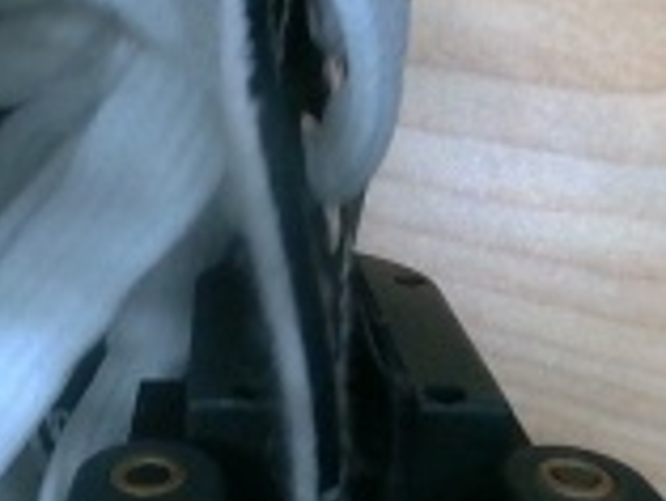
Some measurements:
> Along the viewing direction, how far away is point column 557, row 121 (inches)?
Maybe 6.2 inches.
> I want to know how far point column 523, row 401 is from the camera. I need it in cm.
Its depth is about 14.6 centimeters.
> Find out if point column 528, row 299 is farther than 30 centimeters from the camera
no
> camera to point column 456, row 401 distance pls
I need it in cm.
It's roughly 8.2 centimeters from the lens.
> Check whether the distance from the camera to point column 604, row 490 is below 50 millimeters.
no
